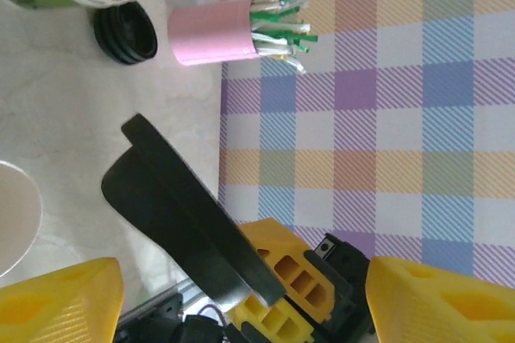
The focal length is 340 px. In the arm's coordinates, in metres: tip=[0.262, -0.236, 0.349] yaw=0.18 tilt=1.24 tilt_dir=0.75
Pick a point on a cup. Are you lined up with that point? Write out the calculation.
Cup: at (5, 196)
Where the gripper would land if lowered vertically: (182, 267)
Error right in the picture ≈ 0.096 m, after correcting for the viewing angle (in raw pixels, the point is left of the landing spot)
Error up in the picture ≈ 0.010 m
Picture right, in the arm's axes = (cos(yaw), sin(yaw)) = (cos(0.18), sin(0.18)) = (0.984, 0.179)
Picture up, in the arm's axes = (-sin(yaw), cos(yaw)) = (-0.179, 0.984)
Move = error right × picture right + error up × picture up = 0.096 × (0.984, 0.179) + 0.010 × (-0.179, 0.984) = (0.093, 0.027) m
Target = tip + move = (0.262, -0.236) + (0.093, 0.027) = (0.355, -0.209) m
Distance to move = √(0.093² + 0.027²) = 0.097 m
Lined up (within 0.02 m)? 0.097 ≥ 0.02, so no
